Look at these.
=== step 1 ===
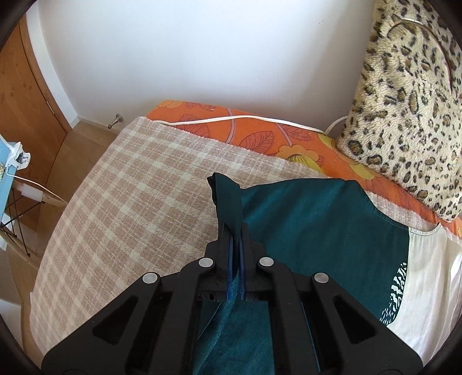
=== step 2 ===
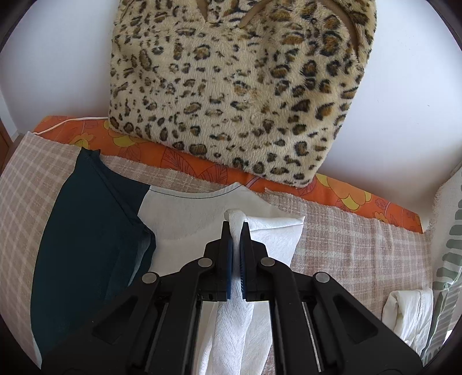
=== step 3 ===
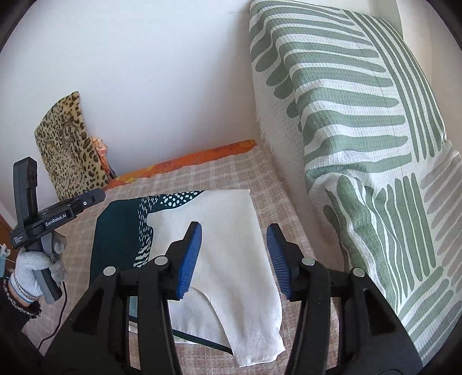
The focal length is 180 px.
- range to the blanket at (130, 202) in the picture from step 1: 0.192 meters
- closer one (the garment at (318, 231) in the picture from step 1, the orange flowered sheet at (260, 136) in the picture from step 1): the garment
